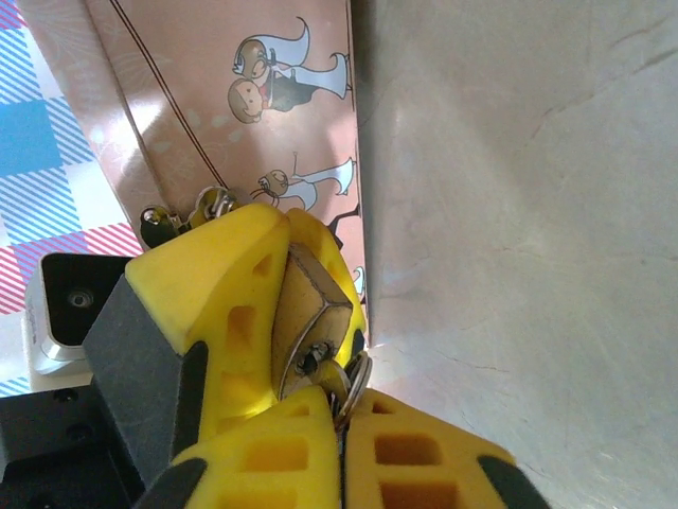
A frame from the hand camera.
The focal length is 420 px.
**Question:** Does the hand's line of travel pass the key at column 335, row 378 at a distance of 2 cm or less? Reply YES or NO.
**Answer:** YES

